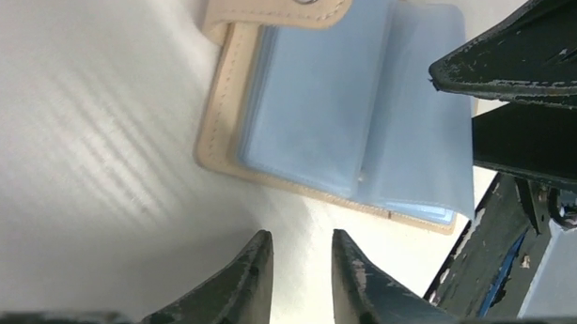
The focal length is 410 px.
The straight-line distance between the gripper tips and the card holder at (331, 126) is 4 cm.
